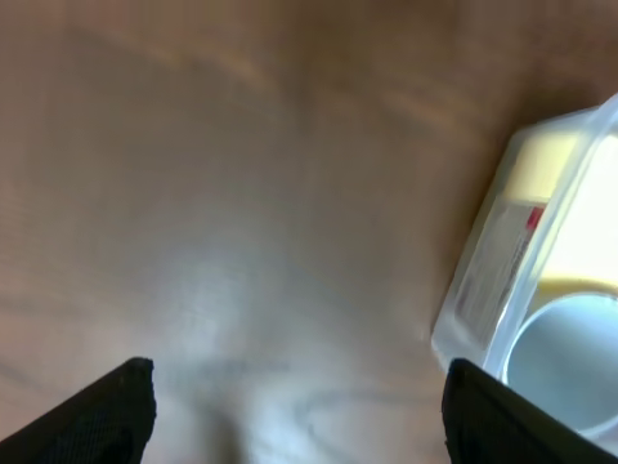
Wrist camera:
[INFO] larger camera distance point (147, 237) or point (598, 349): point (147, 237)
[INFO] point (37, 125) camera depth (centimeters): 26
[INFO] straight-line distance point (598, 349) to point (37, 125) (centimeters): 36
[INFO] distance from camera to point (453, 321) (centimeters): 27
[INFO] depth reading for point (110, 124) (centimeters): 26
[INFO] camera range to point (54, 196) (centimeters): 27
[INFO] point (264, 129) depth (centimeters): 27
